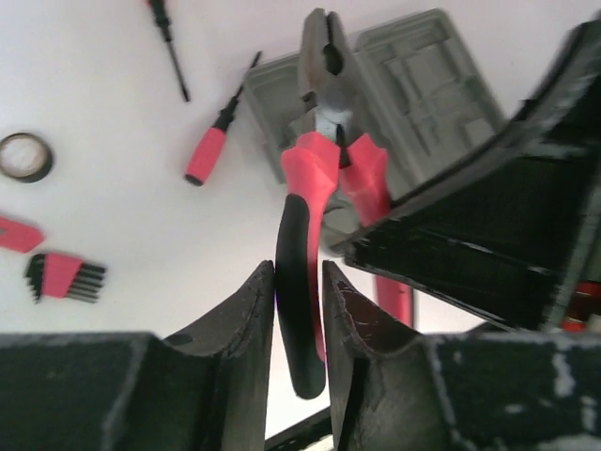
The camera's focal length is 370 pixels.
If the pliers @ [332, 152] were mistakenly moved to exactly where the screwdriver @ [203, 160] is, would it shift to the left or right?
left
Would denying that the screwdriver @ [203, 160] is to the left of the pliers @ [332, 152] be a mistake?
yes
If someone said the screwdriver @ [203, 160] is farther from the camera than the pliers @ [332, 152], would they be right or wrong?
right
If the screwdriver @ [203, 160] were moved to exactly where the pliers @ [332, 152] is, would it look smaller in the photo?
no
